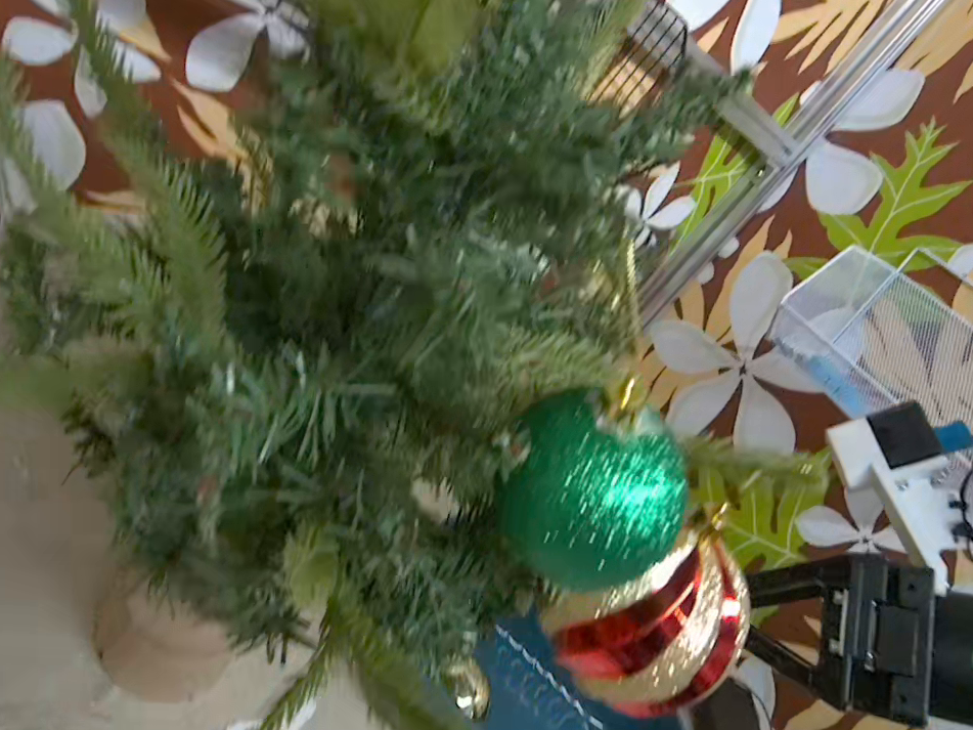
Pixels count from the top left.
What distance is the glittery green ball from the camera at? Round it. -> 19 cm
Confirm or deny: the glittery green ball is wider than 3.5 cm. -> Yes
